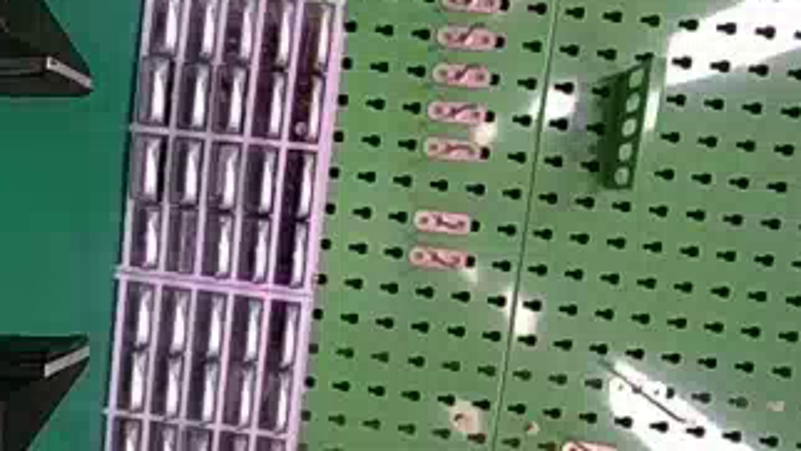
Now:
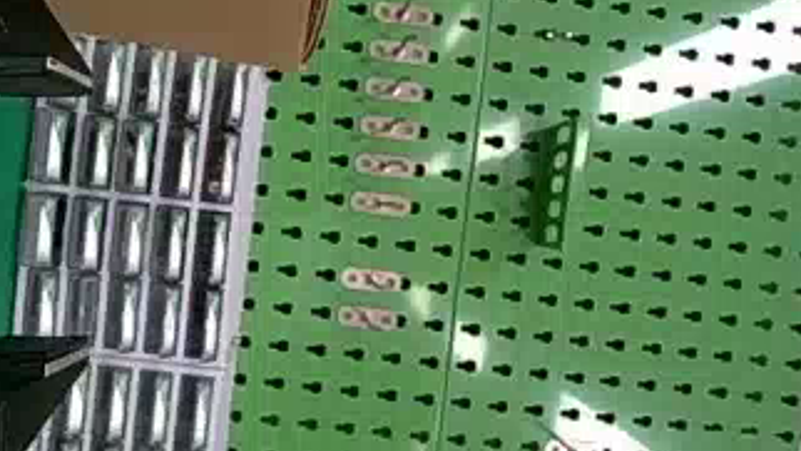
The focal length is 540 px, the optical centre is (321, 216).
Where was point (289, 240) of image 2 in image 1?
[364, 184]
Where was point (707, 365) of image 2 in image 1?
[778, 308]
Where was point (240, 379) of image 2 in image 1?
[317, 315]
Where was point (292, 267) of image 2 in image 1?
[367, 210]
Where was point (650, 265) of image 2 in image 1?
[721, 209]
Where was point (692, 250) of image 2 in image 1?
[766, 194]
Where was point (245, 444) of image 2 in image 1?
[322, 374]
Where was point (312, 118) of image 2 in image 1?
[386, 67]
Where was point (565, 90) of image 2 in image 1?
[639, 35]
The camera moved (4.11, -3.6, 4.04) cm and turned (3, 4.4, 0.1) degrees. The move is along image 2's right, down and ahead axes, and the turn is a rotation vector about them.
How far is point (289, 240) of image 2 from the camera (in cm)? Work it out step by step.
Same point in image 1: (364, 184)
Lens distortion: small
With the camera's turn undone = (364, 184) rotated by (-3, -4.4, -0.1) degrees = (322, 212)
Parallax in x = 322 - 289 = 33 px
Pixels from centre = 322 - 321 = 1 px
Depth = (focal length * move right - pixels from centre * move ahead) / parallax = (540 * 4.11 - 1 * 4.04) / 33 = (2219.4 - 4.04) / 33 = 2215.36 / 33 = 67.1 cm
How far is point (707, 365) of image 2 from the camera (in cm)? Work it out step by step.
Same point in image 1: (778, 308)
Lens distortion: too large to triangulate
Estimated depth ≈ 68.5 cm
